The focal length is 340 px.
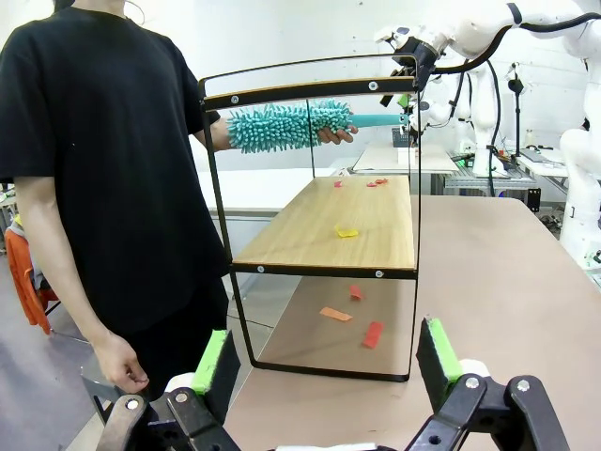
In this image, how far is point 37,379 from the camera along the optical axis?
130.2 centimetres

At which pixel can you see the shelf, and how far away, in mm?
(330, 225), 440 mm

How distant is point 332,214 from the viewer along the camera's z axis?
1.572 feet

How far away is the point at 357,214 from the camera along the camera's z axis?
1.544 ft

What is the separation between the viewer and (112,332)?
19.32 inches

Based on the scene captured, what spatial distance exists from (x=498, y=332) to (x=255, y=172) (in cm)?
142.1

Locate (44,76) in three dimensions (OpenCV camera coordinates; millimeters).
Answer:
(-360, -228, 323)

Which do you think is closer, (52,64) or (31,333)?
(52,64)

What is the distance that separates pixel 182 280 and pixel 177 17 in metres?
1.725

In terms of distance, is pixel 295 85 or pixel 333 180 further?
pixel 333 180

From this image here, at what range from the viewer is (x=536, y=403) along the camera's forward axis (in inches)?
2.99

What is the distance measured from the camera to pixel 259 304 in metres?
2.079

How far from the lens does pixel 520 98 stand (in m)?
2.658

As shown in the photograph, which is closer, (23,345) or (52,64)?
(52,64)

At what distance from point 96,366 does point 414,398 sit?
112.3 cm

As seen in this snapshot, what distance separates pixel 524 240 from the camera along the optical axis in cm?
69.3

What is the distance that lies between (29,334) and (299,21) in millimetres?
3530

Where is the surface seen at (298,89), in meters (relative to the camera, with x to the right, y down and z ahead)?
(-0.008, -0.133, 0.275)
